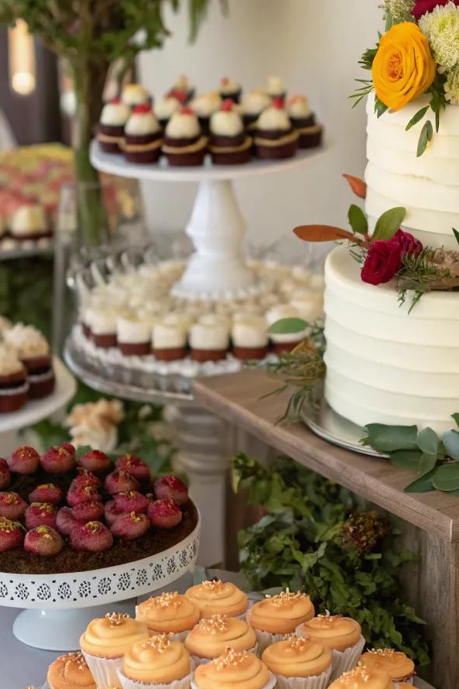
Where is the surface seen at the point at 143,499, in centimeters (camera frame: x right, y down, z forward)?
(-9, 16, 140)

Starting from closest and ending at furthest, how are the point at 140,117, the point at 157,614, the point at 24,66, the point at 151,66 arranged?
1. the point at 157,614
2. the point at 140,117
3. the point at 151,66
4. the point at 24,66

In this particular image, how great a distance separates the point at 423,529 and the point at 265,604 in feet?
0.56

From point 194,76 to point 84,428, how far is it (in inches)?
49.1

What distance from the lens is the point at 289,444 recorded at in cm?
144

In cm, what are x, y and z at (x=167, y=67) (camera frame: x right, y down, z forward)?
(-15, -68, 322)

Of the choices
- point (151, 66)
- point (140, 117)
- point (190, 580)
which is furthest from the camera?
point (151, 66)

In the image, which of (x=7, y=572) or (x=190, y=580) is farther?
(x=190, y=580)

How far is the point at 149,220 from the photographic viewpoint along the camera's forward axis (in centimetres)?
347

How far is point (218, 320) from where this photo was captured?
80.9 inches

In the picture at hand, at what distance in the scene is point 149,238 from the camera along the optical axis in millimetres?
2591

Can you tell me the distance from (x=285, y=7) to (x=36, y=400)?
1229 mm

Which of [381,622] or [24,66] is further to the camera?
[24,66]

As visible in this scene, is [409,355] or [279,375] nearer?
[409,355]

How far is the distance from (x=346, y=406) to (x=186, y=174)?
0.77m

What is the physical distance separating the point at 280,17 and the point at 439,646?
1.72 m

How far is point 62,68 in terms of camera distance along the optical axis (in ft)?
15.6

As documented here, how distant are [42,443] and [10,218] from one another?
31.8 inches

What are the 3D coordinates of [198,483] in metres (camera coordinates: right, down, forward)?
(-0.05, 0.23, 2.16)

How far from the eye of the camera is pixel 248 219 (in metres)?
2.99

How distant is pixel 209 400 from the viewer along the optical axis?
5.35 feet

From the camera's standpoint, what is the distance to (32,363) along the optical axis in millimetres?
1815

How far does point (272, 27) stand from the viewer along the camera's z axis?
9.09 feet
